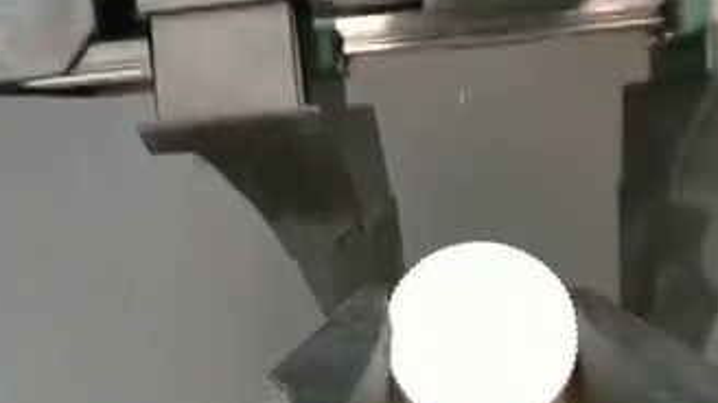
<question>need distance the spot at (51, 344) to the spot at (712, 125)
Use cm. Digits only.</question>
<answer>20.0</answer>
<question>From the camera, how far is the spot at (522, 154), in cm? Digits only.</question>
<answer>23.1</answer>
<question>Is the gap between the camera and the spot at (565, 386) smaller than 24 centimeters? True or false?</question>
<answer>true</answer>
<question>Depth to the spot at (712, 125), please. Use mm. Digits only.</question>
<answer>99</answer>
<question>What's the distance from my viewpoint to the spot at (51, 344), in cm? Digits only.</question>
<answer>22.5</answer>
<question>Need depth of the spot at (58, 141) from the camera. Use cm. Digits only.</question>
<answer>26.1</answer>
